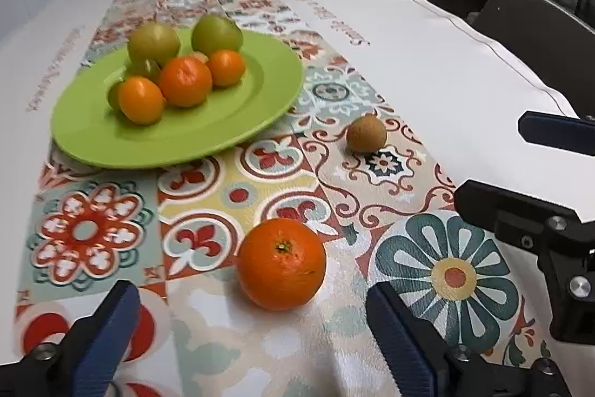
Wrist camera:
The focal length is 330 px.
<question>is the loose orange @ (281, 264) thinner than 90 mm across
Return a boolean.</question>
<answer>True</answer>
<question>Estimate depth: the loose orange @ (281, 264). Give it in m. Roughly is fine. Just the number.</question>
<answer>0.13</answer>
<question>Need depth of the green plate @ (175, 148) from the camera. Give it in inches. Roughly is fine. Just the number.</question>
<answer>8</answer>
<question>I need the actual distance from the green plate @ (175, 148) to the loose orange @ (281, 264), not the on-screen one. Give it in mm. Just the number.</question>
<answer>112</answer>
